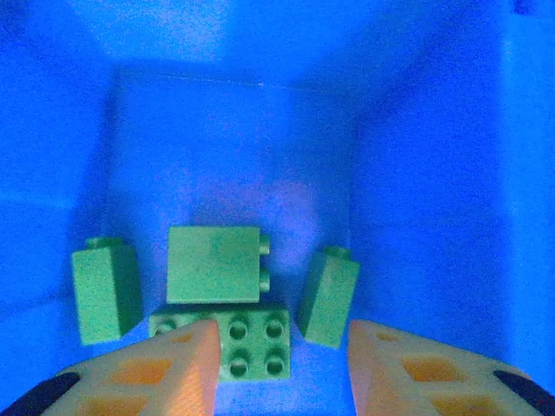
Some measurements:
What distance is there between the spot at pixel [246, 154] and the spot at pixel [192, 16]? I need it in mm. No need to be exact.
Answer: 68
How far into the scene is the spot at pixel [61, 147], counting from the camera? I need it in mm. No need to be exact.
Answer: 144
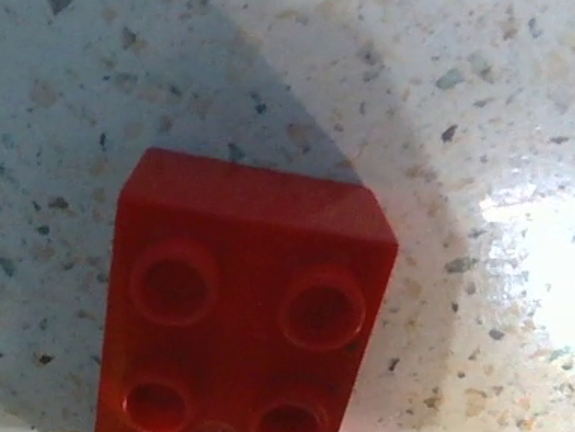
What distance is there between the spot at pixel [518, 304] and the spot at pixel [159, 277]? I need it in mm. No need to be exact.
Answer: 56
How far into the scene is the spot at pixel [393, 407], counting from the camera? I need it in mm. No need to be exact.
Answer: 98
